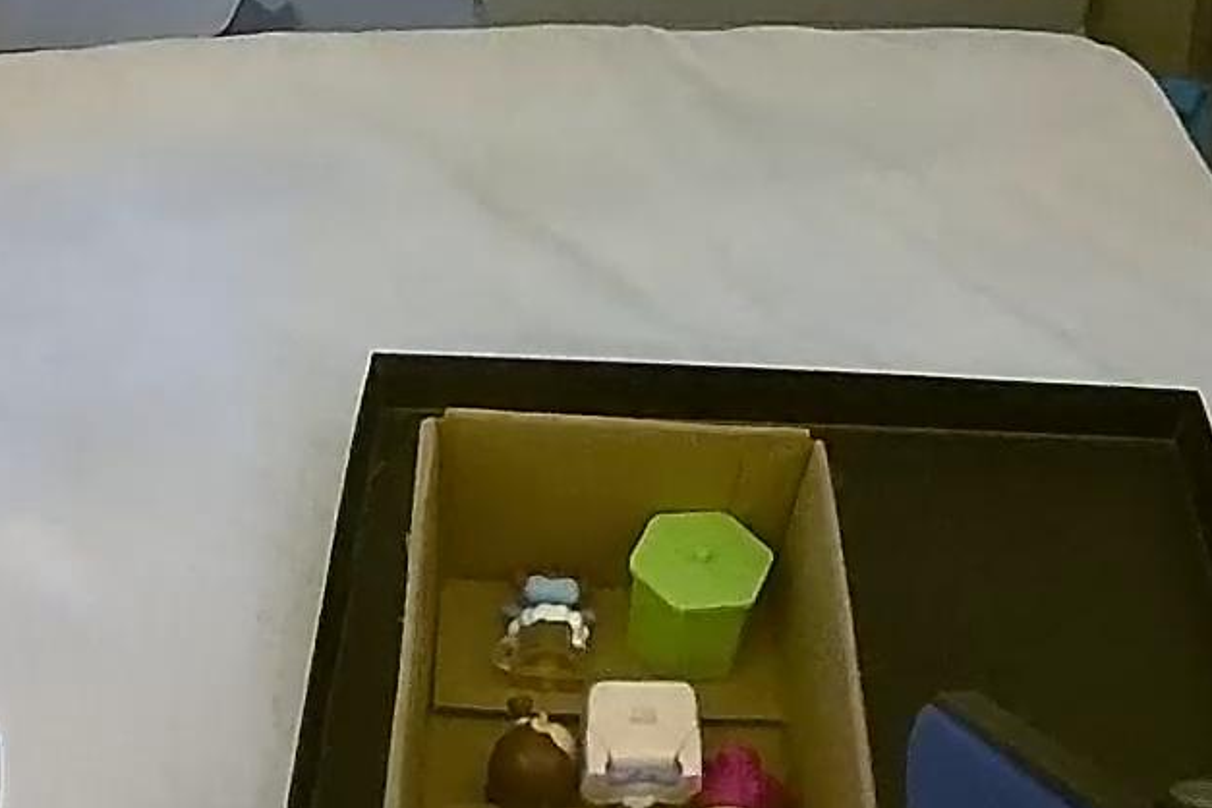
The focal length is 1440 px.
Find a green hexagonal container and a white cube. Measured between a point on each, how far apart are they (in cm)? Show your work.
Green hexagonal container: pixel (698, 590), depth ≈ 52.5 cm
White cube: pixel (640, 741), depth ≈ 49.0 cm
Difference across the image ≈ 5.4 cm
Depth difference = 52.5 - 49.0 = 3.5 cm
Straight-line distance = sqrt(difference across the image^2 + depth difference^2) = sqrt(5.4^2 + 3.5^2) = 6.4 cm
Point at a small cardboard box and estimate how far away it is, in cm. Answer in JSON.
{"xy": [834, 625], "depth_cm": 47.5}
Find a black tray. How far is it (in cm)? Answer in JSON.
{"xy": [1056, 586], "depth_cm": 58.9}
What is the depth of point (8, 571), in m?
0.61
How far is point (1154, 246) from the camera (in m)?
0.78
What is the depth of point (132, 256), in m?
0.78
